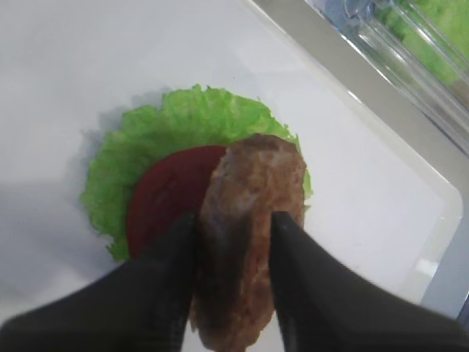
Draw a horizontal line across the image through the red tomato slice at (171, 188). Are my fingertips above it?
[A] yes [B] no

B

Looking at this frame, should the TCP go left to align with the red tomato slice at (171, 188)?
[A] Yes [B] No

A

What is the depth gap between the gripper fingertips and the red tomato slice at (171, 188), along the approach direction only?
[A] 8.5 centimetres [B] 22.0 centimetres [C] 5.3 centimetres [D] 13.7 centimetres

C

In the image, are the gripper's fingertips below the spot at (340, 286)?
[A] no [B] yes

A

